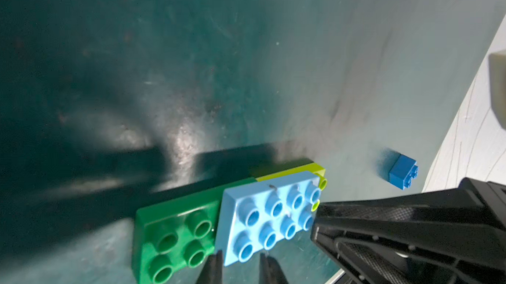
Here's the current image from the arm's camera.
[request] Based on the photo, is the light blue brick located at (x=265, y=209) too wide to grip with fingers that open to 8cm? Yes or no?
[reply] No
[request] In camera terms, the target is the dark green rectangular plastic brick located at (x=174, y=226): what left/right, up/down and forward/back move should the light blue brick located at (x=265, y=209) make to get there?
[reply] Left by 3.9cm / down by 0.1cm / back by 2.0cm
